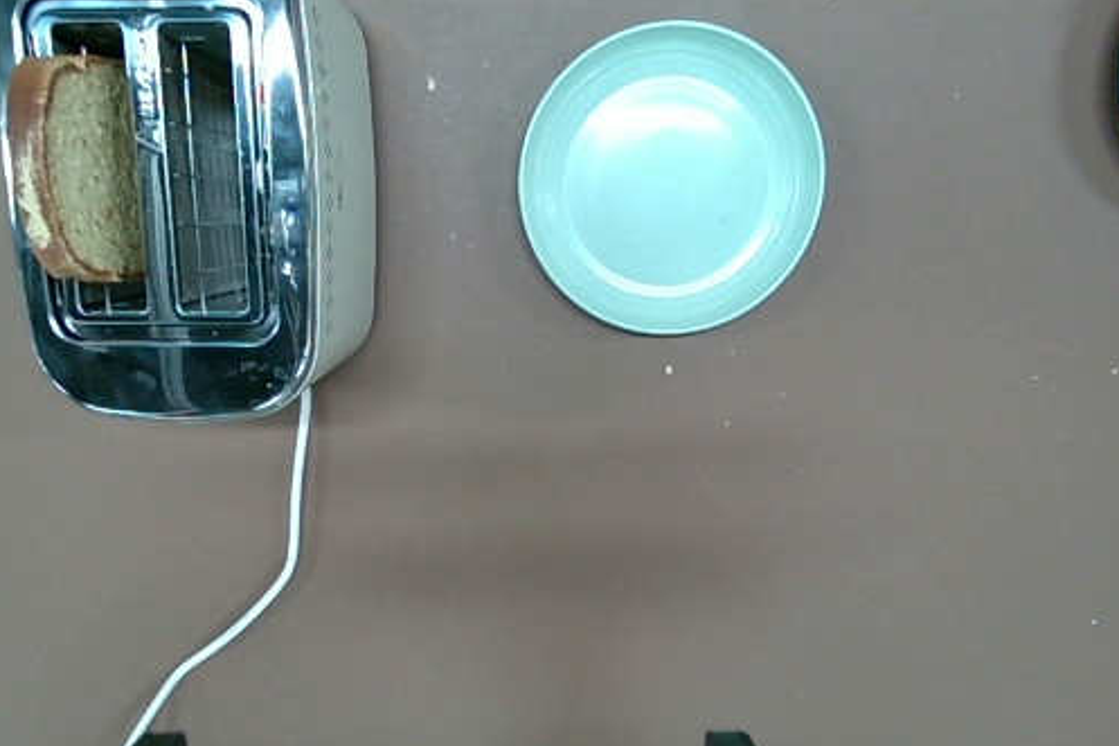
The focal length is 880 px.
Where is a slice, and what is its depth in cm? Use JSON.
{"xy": [84, 163], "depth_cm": 40.9}
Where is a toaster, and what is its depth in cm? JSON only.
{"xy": [327, 163], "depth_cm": 45.5}
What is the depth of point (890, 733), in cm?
68.0
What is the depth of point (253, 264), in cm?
43.0
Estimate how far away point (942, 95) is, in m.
0.573
